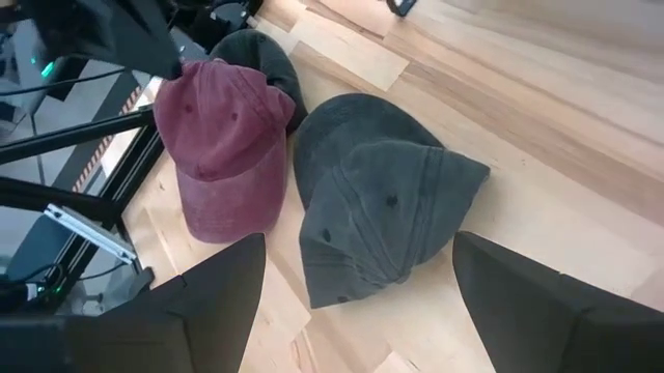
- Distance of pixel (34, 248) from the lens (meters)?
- 1.480 meters.
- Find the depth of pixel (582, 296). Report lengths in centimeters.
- 6.6 centimeters.
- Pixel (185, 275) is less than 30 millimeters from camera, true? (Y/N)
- N.
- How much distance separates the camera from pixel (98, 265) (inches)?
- 24.0 inches.
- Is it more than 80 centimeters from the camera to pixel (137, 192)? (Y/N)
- N.
